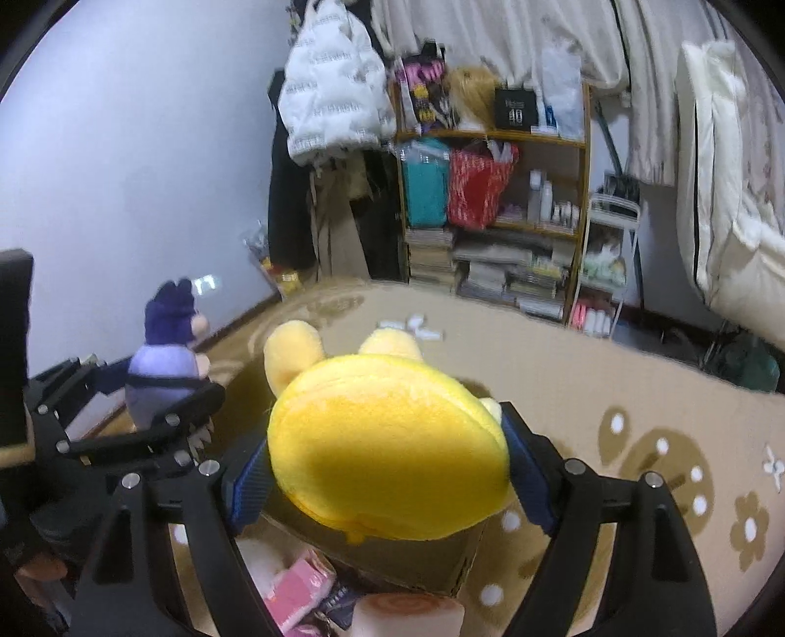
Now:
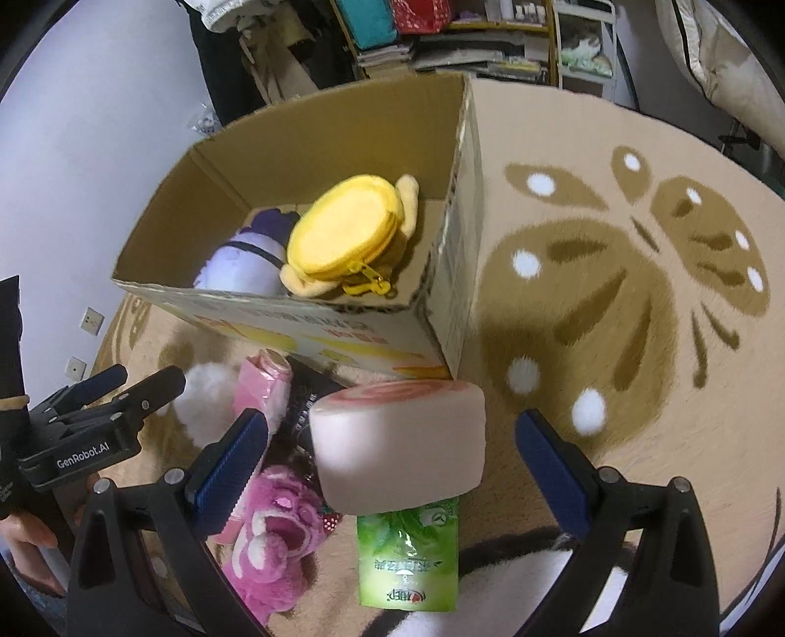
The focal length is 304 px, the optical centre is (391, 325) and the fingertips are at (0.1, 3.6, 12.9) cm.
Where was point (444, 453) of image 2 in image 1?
out of view
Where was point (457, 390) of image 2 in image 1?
[447, 609]
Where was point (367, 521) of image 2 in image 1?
out of view
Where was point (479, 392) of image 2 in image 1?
[461, 610]
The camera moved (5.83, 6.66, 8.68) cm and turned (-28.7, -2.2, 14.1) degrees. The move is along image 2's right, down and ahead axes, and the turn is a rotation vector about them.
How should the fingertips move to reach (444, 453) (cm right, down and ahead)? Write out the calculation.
Match in image 1: out of view, so can't triangulate
Depth ≈ 12.2 cm
Right of the camera ≈ 2.3 cm
Down from the camera ≈ 5.5 cm
Offset = (right, down, depth) − fingertips = (2.3, 5.5, 12.2) − (0.1, 3.6, 12.9) = (2.2, 1.9, -0.7) cm
Between the fingers? maybe
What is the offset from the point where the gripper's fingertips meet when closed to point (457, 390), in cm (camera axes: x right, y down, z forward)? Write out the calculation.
Match in image 1: (447, 609)
Lens distortion: too large to triangulate
Depth ≈ 13.0 cm
Right of the camera = (x − centre x) × depth ÷ focal length = (457 − 391) × 13.0 ÷ 304 = 2.8 cm
Down from the camera = (y − centre y) × depth ÷ focal length = (390 − 325) × 13.0 ÷ 304 = 2.8 cm
Offset = (right, down, depth) − fingertips = (2.8, 2.8, 13.0) − (0.1, 3.6, 12.9) = (2.7, -0.8, 0.1) cm
Between the fingers? maybe
